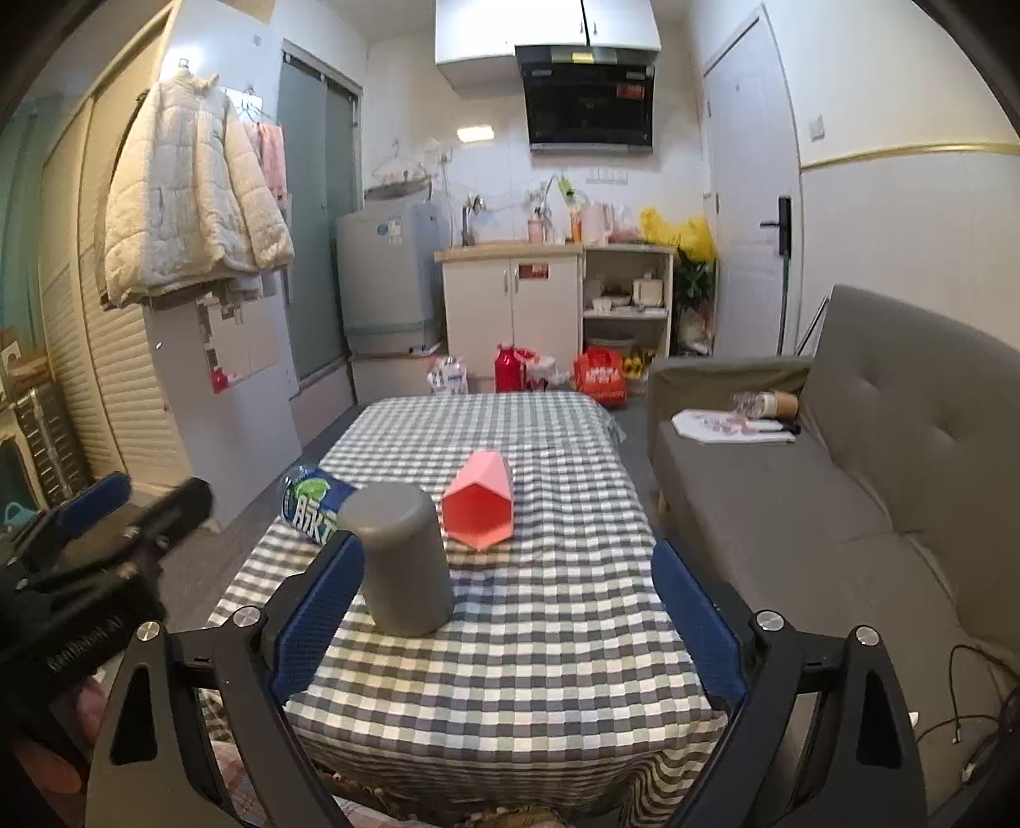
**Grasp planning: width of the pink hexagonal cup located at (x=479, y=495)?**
6.0 cm

